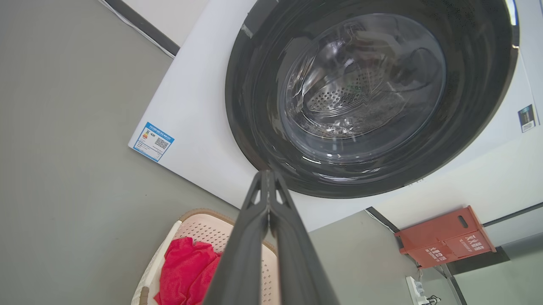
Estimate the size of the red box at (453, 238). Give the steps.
True size ≈ 39.7 cm
Endpoints: (409, 255), (482, 228)
Size in the image = √((482 − 409)² + (255 − 228)²) = 78 px
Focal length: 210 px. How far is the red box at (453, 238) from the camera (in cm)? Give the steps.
Distance from the camera = focal length × true size ÷ size in the image = 210 × 39.7 ÷ 78 = 106.9 cm
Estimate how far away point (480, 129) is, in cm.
36.7
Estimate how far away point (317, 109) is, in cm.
43.7
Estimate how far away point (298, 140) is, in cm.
45.3
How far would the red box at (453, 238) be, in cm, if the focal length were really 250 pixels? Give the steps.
Distance from the camera = focal length × true size ÷ size in the image = 250 × 39.7 ÷ 78 = 127.2 cm
